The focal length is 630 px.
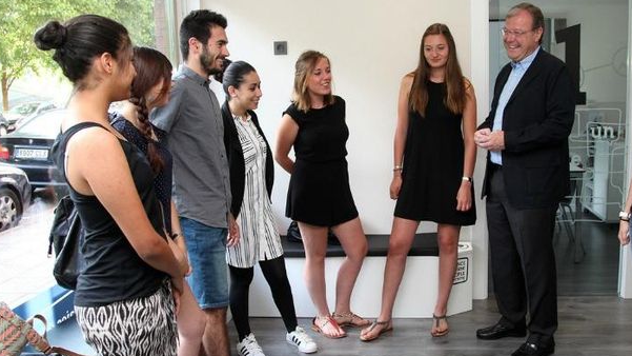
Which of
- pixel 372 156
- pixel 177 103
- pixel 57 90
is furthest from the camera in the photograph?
pixel 372 156

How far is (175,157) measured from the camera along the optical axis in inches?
98.6

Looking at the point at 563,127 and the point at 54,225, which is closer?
the point at 54,225

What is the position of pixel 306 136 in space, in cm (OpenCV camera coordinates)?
(-5, -22, 345)

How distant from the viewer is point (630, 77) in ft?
13.1

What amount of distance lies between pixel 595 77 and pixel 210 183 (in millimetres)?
3158

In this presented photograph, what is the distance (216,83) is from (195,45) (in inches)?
70.2

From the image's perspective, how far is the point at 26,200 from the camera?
271cm

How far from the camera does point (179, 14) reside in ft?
13.6

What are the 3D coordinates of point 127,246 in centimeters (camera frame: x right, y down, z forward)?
(-50, 18, 173)

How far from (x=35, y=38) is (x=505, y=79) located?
2394mm

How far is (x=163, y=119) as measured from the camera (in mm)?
2406

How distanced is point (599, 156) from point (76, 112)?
4.88m

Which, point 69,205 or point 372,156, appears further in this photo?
point 372,156

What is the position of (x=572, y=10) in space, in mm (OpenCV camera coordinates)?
(1804, -1181, 4368)

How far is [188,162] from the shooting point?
2.51 metres

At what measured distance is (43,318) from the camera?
2236 mm

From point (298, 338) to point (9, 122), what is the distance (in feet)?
5.84

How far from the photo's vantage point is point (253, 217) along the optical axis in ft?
10.4

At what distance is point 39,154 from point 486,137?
2065mm

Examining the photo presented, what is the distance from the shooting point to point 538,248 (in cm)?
316

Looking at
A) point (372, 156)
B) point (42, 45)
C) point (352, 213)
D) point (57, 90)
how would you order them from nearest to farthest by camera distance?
point (42, 45), point (57, 90), point (352, 213), point (372, 156)
